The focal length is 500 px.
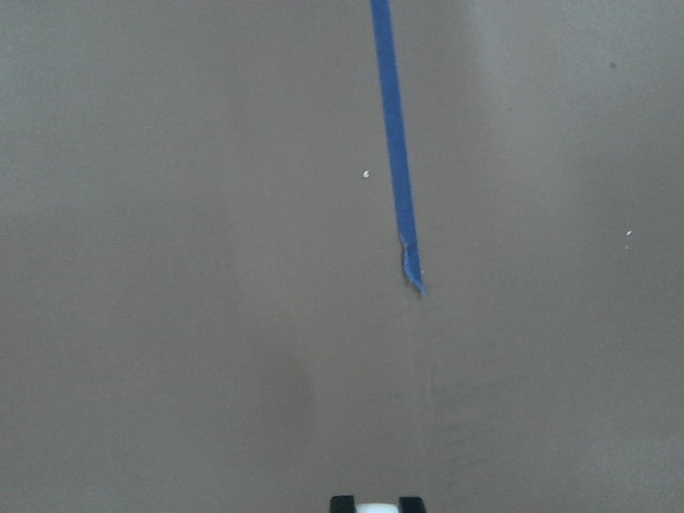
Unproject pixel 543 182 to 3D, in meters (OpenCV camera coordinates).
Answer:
(0.110, -0.042, 0.271)

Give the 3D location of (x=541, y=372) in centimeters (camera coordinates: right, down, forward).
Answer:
(10.9, 6.2, 27.0)

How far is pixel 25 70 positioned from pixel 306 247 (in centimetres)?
19.1

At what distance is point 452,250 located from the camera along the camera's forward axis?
27.3cm

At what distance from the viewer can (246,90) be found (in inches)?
10.92

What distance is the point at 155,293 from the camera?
0.279 metres

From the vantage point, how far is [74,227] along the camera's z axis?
0.281m

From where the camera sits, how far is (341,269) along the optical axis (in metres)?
0.275

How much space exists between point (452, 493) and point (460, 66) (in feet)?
0.769

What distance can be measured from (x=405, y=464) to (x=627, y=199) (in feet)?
0.620

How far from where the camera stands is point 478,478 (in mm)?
271

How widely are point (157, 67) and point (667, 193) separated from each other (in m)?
0.290

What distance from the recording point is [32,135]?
0.283 metres

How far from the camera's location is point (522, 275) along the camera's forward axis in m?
0.271

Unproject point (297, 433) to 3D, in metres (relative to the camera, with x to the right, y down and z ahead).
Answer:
(-0.025, 0.097, 0.276)

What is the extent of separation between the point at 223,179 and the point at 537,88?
180 millimetres

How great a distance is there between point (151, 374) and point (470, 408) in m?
0.179

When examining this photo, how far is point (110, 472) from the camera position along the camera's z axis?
279 mm
